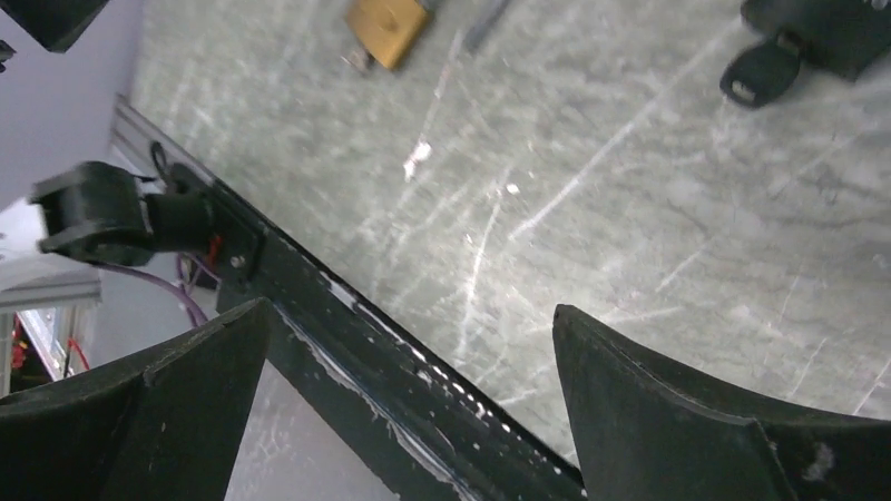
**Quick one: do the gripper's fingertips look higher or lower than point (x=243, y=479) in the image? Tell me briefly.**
In the image, the gripper's fingertips appear higher than point (x=243, y=479).

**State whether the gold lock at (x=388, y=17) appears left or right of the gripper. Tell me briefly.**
left

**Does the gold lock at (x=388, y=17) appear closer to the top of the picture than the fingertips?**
Yes.

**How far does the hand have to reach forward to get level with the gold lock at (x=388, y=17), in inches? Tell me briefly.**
About 10.7 inches, forward only.

